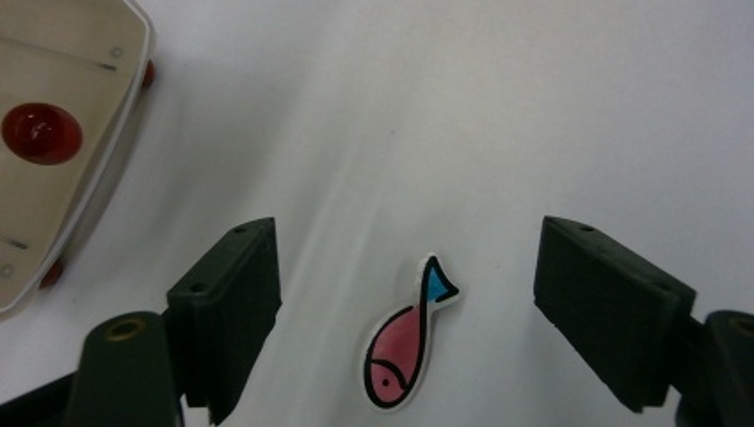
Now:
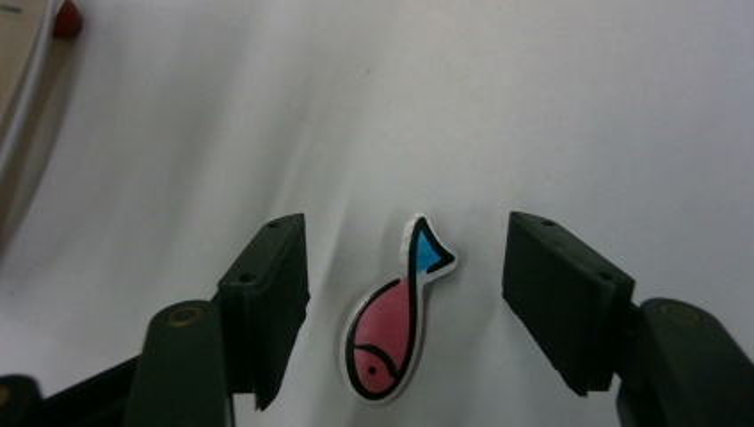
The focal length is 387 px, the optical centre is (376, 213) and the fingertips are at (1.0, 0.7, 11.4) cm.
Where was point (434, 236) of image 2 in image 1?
[443, 272]
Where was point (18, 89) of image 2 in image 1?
[109, 131]
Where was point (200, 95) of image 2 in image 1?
[249, 141]
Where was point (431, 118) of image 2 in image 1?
[444, 174]
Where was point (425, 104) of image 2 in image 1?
[440, 162]
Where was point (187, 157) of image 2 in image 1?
[235, 193]
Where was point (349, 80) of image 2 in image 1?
[376, 139]
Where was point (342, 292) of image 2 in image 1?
[362, 315]
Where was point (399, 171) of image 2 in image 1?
[415, 217]
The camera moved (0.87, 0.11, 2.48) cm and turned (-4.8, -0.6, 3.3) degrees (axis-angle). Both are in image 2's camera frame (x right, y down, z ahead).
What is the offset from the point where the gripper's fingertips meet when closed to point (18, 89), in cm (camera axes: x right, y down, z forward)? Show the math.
Match in image 1: (109, 131)
Lens distortion: small
With the camera's turn undone = (109, 131) rotated by (4.8, 0.6, -3.3) degrees = (104, 113)
Parallax in x = 104 - 18 = 86 px
Pixels from centre = 104 - 376 = -272 px
Depth = (focal length * move right - pixels from centre * move ahead) / parallax = (387 * 0.87 - (-272) * 2.48) / 86 = (336.69 - (-674.56)) / 86 = 1011.25 / 86 = 11.8 cm
Right of the camera = (x - centre x) * depth / focal length = (18 - 376) * 11.8 / 387 = -10.9 cm
Down from the camera = (y - centre y) * depth / focal length = (89 - 213) * 11.8 / 387 = -3.8 cm
Offset = (right, down, depth) - fingertips = (-10.9, -3.8, 11.8) - (1.0, 0.7, 11.4) = (-11.9, -4.5, 0.4) cm
Would the fingertips close on that exact spot? no
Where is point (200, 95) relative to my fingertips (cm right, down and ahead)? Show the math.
Match in image 1: (249, 141)
Lens distortion: small
With the camera's turn undone = (249, 141) rotated by (4.8, 0.6, -3.3) degrees = (246, 115)
Parallax in x = 246 - 200 = 46 px
Pixels from centre = 246 - 376 = -130 px
Depth = (focal length * move right - pixels from centre * move ahead) / parallax = (387 * 0.87 - (-130) * 2.48) / 46 = (336.69 - (-322.4)) / 46 = 659.09 / 46 = 14.3 cm
Right of the camera = (x - centre x) * depth / focal length = (200 - 376) * 14.3 / 387 = -6.5 cm
Down from the camera = (y - centre y) * depth / focal length = (95 - 213) * 14.3 / 387 = -4.4 cm
Offset = (right, down, depth) - fingertips = (-6.5, -4.4, 14.3) - (1.0, 0.7, 11.4) = (-7.5, -5.1, 2.9) cm
Would the fingertips close on that exact spot? no
